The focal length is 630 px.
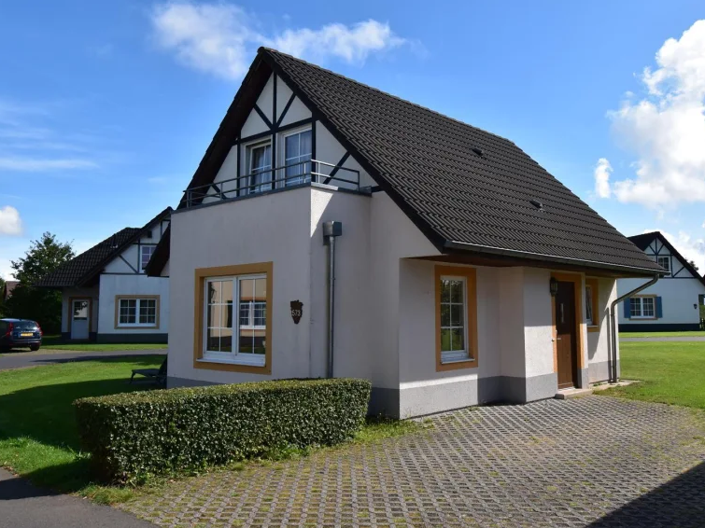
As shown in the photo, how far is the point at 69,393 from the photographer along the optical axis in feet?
47.3

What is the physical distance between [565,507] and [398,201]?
5.52 meters

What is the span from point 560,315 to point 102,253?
104ft

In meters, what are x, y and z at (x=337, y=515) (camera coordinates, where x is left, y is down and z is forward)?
(0.13, 2.30, 5.77)

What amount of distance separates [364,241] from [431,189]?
1603mm

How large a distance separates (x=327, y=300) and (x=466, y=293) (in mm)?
2957

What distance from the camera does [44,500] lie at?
6367mm

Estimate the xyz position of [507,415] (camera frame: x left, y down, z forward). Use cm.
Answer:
(-267, 261, 1080)

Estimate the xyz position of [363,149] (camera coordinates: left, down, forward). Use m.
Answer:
(-0.20, -2.01, 11.06)

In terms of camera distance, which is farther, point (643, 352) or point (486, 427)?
point (643, 352)

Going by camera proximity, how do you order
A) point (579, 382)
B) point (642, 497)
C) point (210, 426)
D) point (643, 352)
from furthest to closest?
point (643, 352) → point (579, 382) → point (210, 426) → point (642, 497)

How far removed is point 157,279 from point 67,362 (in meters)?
11.3

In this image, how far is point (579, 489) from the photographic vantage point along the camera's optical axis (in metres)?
6.56

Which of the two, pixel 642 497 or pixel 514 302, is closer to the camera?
pixel 642 497

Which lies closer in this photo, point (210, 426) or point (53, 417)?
point (210, 426)

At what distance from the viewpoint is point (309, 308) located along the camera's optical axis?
33.1ft

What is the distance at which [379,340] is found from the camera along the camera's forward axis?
10.6m

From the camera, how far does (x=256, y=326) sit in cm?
1130

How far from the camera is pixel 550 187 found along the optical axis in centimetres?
1687

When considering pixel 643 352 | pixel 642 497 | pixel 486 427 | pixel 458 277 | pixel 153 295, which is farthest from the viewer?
pixel 153 295

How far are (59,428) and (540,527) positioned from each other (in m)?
8.01

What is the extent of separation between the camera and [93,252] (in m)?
38.1

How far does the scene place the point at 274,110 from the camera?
13085 mm
